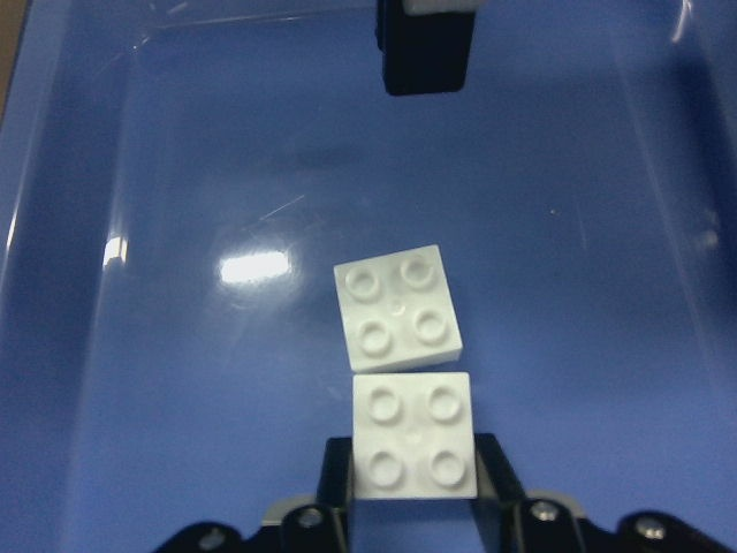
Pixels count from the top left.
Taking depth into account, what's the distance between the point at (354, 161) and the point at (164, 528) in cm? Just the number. 13.3
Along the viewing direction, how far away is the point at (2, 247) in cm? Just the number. 16.1
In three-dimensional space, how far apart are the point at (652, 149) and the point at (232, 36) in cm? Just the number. 16.4
